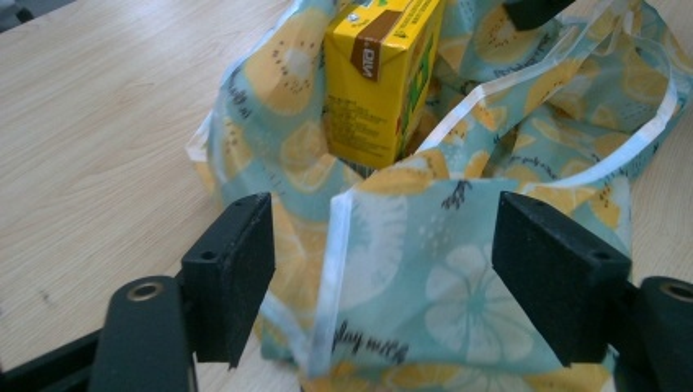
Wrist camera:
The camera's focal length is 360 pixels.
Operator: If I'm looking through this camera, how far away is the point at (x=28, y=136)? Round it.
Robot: 27 cm
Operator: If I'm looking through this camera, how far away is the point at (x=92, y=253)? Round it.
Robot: 22 cm
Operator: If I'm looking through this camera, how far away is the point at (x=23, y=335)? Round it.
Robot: 19 cm
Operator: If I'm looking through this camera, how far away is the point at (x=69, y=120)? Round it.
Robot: 28 cm
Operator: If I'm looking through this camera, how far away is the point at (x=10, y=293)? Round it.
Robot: 20 cm
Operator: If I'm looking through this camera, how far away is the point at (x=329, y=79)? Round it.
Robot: 18 cm
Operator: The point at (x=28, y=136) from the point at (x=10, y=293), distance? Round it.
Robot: 13 cm
